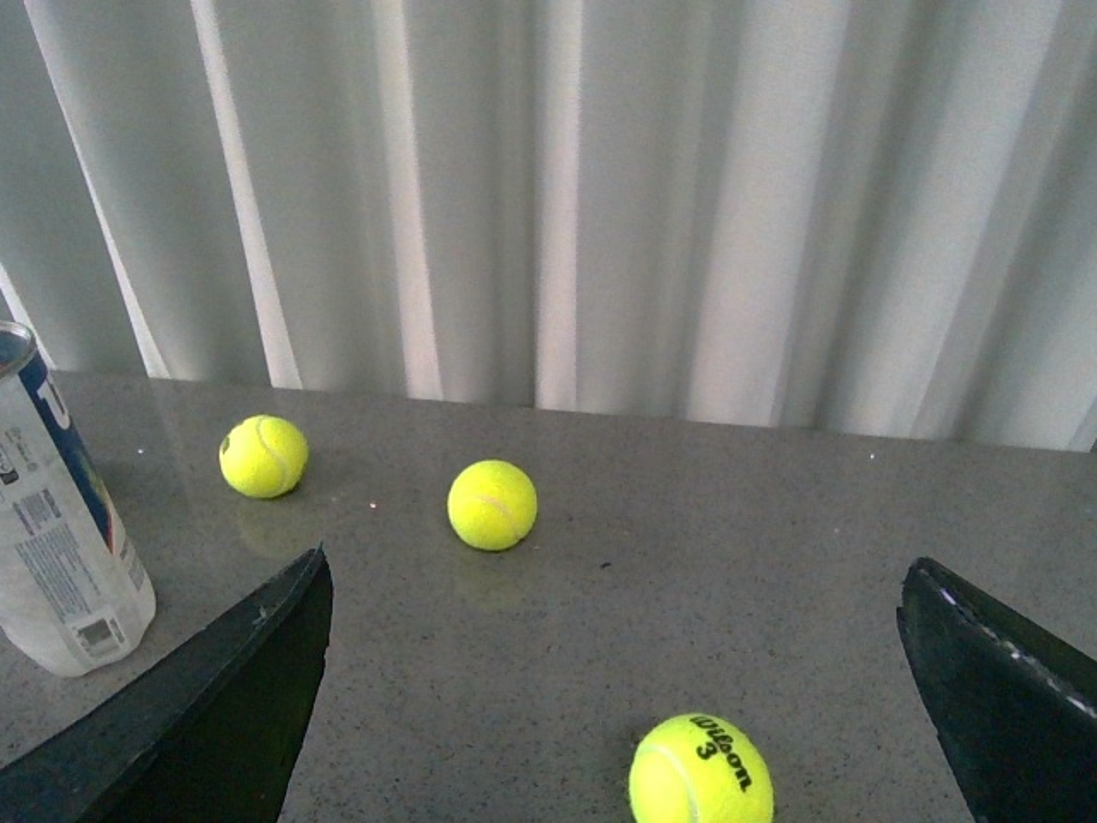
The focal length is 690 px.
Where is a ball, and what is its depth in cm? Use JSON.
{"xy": [700, 774], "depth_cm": 30.5}
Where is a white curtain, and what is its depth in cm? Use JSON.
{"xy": [564, 187], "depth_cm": 59.6}
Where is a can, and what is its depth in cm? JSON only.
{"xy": [60, 532], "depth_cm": 36.6}
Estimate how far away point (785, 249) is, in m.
0.607
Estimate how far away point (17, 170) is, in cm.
64.4
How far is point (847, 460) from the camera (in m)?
0.645
